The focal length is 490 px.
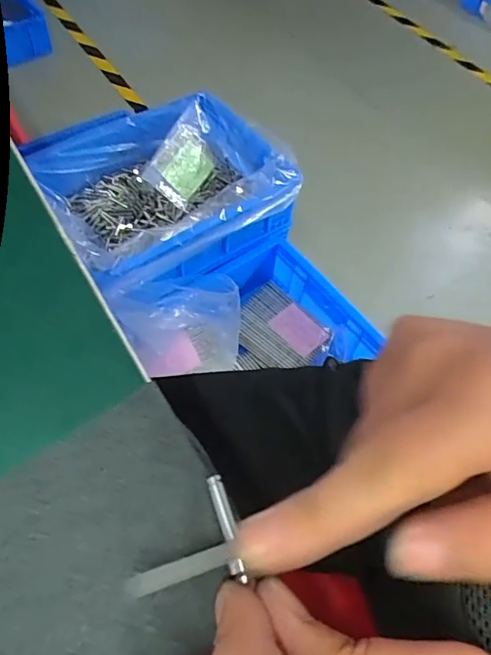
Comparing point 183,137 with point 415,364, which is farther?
point 183,137

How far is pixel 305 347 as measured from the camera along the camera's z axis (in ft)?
2.789

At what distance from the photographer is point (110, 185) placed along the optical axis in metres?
0.877

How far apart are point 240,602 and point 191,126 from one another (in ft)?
2.798

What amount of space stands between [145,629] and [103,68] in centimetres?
143.0

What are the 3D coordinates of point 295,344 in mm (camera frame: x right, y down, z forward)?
(87, 30, 857)

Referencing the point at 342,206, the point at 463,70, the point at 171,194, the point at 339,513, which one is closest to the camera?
the point at 339,513

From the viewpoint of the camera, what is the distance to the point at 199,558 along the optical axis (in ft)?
0.421

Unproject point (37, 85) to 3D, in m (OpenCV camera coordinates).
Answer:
(-0.579, -0.673, 1.366)

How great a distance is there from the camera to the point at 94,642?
0.126 meters

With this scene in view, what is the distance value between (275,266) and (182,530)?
788 mm

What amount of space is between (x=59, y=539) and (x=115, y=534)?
15 mm

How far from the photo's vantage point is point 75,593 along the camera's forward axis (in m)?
0.131

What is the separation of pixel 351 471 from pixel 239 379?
31.5 centimetres

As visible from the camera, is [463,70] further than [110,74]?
Yes

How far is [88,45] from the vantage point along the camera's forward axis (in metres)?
1.278

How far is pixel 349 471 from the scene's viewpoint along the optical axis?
0.132 metres

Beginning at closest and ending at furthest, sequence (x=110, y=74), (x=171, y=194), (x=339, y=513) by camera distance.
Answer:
(x=339, y=513) < (x=171, y=194) < (x=110, y=74)

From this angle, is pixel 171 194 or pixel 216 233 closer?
pixel 216 233

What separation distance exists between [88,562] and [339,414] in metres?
0.256

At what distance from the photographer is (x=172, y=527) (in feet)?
0.460

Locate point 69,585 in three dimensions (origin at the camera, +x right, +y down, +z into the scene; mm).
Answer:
(-47, 69, 132)

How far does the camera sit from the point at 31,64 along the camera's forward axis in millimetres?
1325
